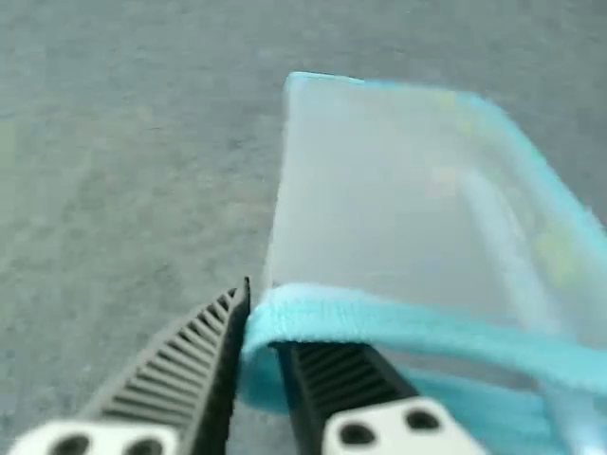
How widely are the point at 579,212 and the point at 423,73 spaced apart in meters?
0.133

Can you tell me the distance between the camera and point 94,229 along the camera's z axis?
0.221m

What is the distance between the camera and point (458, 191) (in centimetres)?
21.5

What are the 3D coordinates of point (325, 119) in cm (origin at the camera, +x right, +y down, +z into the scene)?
(1.4, -6.3, 24.9)

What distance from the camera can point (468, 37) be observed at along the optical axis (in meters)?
0.301

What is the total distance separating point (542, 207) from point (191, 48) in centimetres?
24.4

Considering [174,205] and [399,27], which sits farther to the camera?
[399,27]

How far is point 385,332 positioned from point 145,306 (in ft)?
0.436

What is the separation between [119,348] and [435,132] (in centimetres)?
19.5

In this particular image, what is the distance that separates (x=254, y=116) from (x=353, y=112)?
6.1 cm

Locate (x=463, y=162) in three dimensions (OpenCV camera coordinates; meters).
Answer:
(0.085, -0.035, 0.226)

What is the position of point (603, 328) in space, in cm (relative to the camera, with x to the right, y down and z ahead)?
(12.3, 4.1, 17.4)

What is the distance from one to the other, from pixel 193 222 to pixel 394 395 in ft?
0.534

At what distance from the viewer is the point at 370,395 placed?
83mm

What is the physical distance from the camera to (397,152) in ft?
0.758

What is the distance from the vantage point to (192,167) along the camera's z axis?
24.3cm

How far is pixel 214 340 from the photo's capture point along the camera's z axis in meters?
0.099

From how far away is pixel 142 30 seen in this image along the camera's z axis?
12.36 inches

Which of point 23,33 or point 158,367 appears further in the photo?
point 23,33

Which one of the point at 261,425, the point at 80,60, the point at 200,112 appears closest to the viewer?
the point at 261,425

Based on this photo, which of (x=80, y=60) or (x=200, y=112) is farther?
(x=80, y=60)

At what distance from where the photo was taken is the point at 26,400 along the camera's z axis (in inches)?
6.90

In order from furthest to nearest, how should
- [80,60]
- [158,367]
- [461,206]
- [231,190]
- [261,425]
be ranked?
[80,60] > [231,190] > [461,206] > [261,425] > [158,367]
